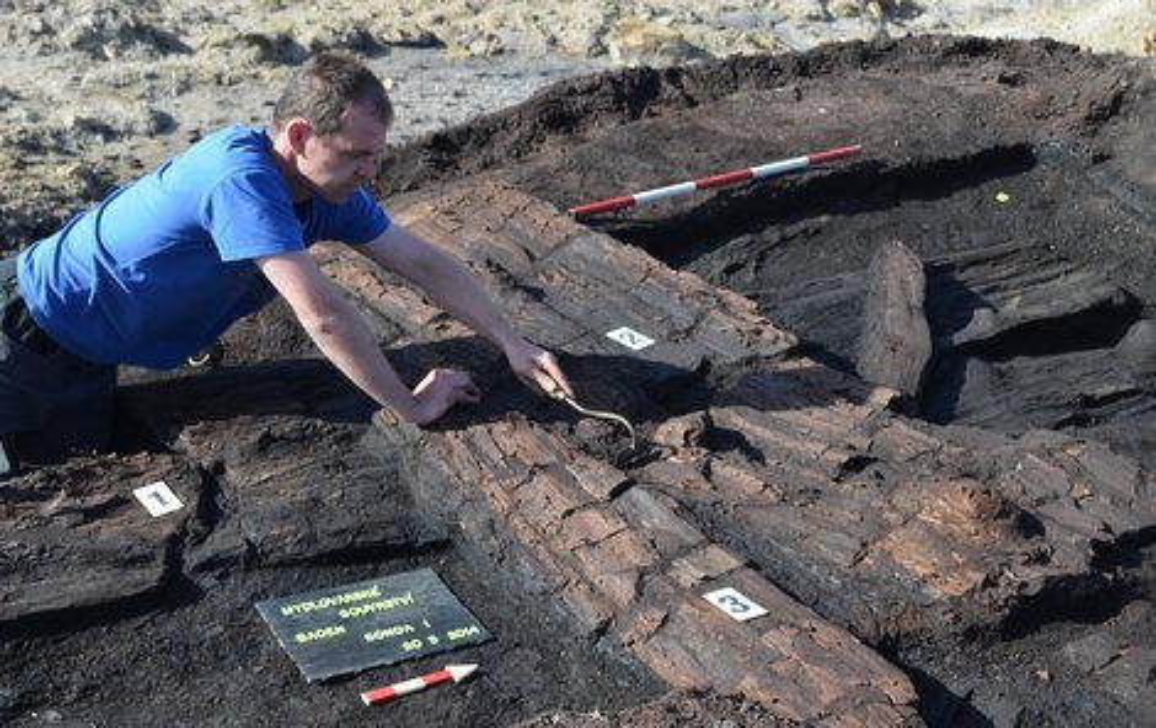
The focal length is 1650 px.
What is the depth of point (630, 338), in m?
5.762
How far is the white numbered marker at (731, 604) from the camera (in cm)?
426.6
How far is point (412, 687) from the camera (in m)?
4.109
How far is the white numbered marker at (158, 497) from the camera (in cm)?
472.3
